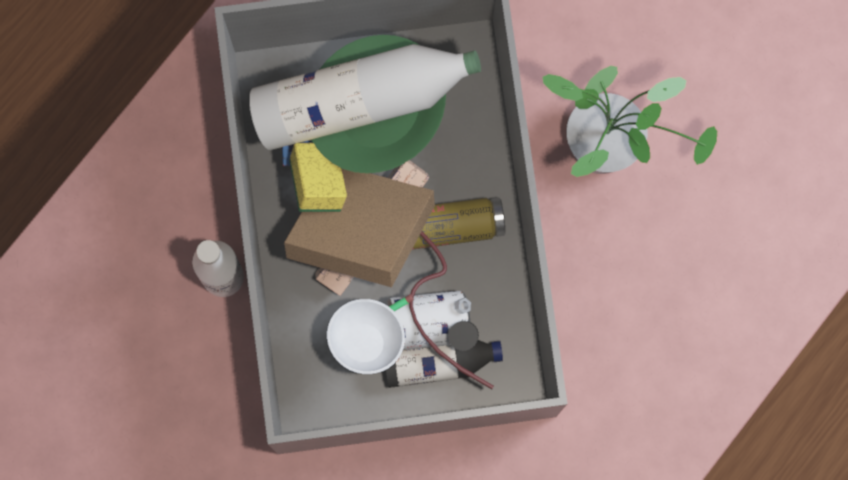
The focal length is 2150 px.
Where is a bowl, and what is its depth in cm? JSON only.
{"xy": [366, 336], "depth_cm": 296.1}
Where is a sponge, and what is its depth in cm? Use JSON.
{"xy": [316, 180], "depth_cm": 292.9}
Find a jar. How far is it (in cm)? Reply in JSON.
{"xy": [464, 222], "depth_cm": 305.4}
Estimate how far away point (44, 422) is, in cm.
306.7
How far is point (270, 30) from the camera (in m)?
3.06
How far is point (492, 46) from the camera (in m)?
3.16
